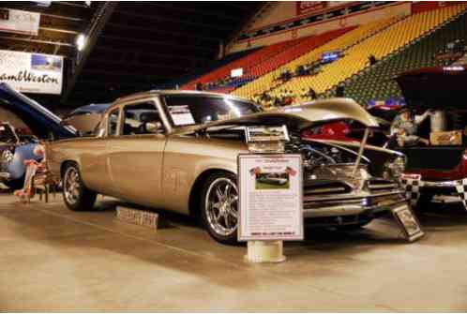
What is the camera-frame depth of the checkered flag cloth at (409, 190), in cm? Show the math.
Edges: (408, 179), (416, 206)
True size parallel to the image plane ≈ 33.1 cm
Size in the image = √((416 - 408)² + (206 - 179)²) = 28 px
Focal length ≈ 510 px
Distance = focal length · true size / size in the image = 510 · 33.1 / 28 = 602.9 cm
